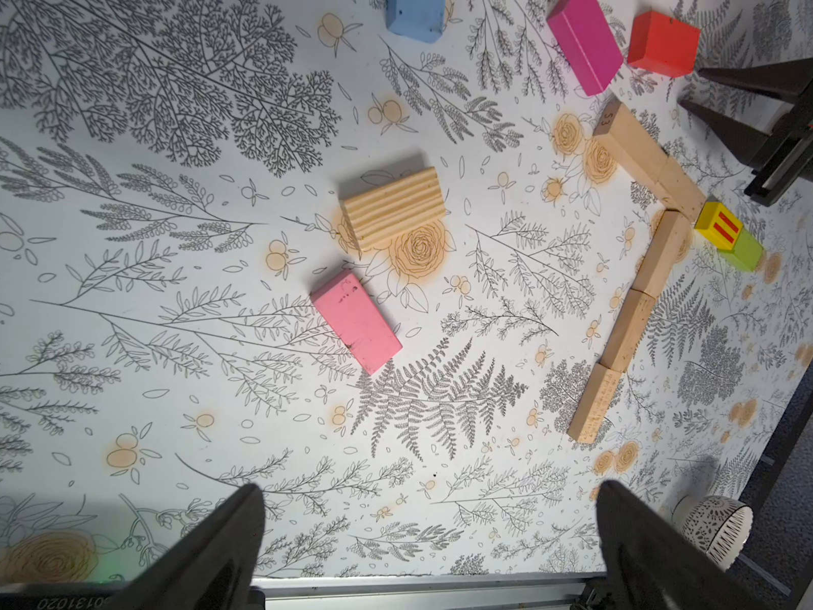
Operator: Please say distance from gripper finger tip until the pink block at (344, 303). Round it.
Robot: Roughly 5 inches.
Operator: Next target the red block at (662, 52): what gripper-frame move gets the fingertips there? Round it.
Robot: Right by 7 inches, then up by 5 inches, then forward by 10 inches.
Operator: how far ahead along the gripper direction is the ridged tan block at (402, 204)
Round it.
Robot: Roughly 6 inches.
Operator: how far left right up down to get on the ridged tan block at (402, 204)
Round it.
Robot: Left by 1 inch, then up by 2 inches.
